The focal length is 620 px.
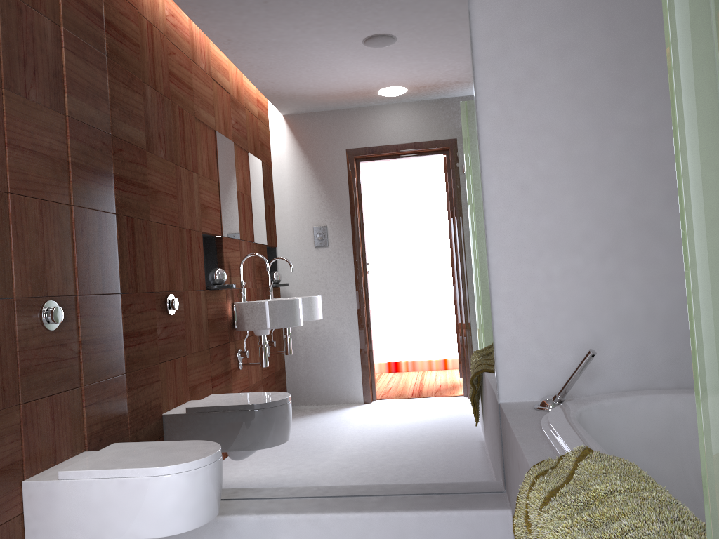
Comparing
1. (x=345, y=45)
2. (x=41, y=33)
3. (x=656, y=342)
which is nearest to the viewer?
(x=41, y=33)

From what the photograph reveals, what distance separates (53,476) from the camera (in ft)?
6.12

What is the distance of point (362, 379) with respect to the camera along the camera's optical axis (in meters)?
2.34

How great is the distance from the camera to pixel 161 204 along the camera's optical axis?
246 centimetres

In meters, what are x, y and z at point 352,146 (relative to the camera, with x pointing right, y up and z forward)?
(-0.03, 0.47, 2.36)

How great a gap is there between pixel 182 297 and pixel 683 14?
2.16 m

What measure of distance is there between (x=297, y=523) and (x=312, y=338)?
658mm

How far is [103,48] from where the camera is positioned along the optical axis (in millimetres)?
2474

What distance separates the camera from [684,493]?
6.51 ft

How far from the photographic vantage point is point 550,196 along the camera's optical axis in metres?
2.28

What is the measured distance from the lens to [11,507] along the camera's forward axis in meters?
1.79

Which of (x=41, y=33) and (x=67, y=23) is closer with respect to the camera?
(x=41, y=33)

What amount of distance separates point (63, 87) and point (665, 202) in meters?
2.18

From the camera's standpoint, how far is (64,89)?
220cm

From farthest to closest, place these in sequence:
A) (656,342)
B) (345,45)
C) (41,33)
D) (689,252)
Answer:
(345,45), (656,342), (41,33), (689,252)

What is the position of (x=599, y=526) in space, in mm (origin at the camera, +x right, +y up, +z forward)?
(399, -428, 1035)

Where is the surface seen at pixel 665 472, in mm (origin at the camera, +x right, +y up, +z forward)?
(993, -659, 2018)

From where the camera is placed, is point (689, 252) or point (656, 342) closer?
point (689, 252)

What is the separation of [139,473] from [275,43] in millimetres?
1616

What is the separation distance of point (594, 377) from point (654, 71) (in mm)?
1129

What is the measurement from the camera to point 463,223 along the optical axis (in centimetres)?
230

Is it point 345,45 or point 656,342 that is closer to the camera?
point 656,342

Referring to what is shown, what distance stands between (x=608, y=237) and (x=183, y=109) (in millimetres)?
1687
